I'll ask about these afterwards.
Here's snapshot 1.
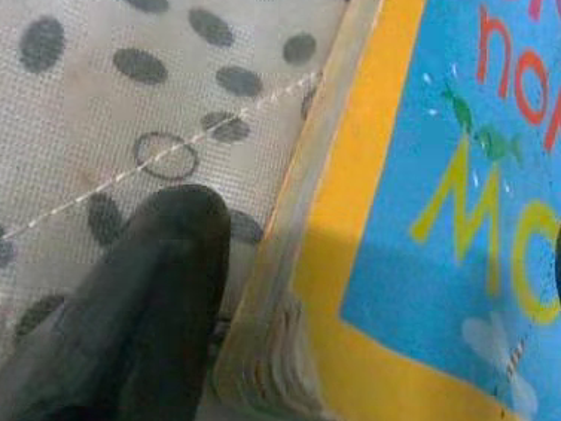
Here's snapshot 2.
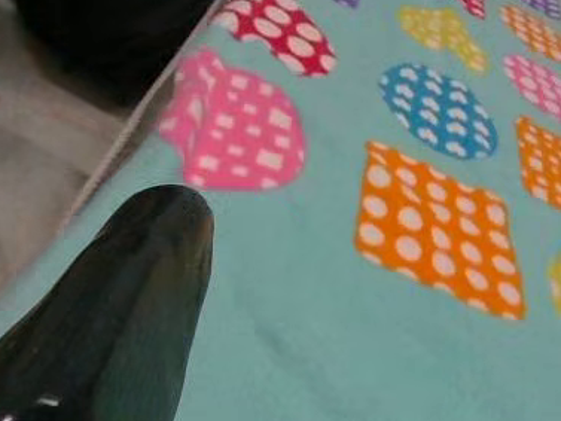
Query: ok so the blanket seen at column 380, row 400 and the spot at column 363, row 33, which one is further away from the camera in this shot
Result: the spot at column 363, row 33
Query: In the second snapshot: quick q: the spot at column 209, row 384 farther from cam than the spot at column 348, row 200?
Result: no
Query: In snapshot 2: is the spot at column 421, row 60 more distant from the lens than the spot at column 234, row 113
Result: yes
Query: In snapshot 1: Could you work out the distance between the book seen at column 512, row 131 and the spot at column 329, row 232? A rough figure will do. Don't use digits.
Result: six centimetres
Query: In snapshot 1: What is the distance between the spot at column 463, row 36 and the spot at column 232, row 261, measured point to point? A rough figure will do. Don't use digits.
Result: seven centimetres
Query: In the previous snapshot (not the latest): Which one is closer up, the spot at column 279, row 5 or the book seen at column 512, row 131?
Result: the spot at column 279, row 5
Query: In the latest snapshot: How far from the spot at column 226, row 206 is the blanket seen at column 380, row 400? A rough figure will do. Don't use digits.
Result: fifteen centimetres
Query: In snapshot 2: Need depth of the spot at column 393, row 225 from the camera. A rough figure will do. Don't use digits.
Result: forty-three centimetres
